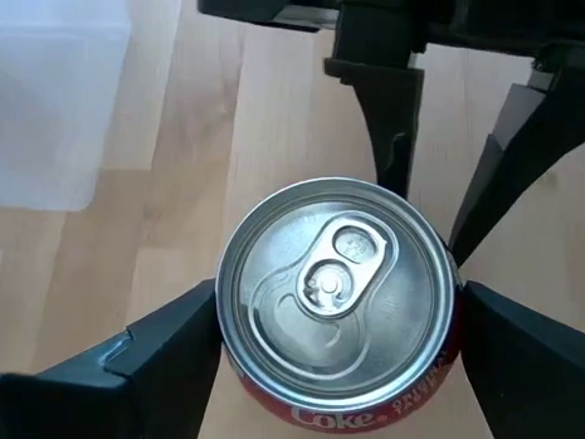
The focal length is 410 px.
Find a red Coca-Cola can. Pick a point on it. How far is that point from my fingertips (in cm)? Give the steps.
Where the fingertips would meet: pixel (325, 301), depth: about 11.0 cm
Red Coca-Cola can: pixel (339, 284), depth: about 9.3 cm
Ahead = object depth - fingertip depth = 9.3 - 11.0 = -1.7 cm
Right of the fingertips: about 0.2 cm
Down from the fingertips: about -0.7 cm
Distance = sqrt(ahead^2 + right^2 + down^2) = sqrt((-1.7)^2 + 0.2^2 + (-0.7)^2) = 1.8 cm
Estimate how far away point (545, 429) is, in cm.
6.9
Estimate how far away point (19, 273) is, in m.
0.233
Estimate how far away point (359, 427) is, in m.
0.092
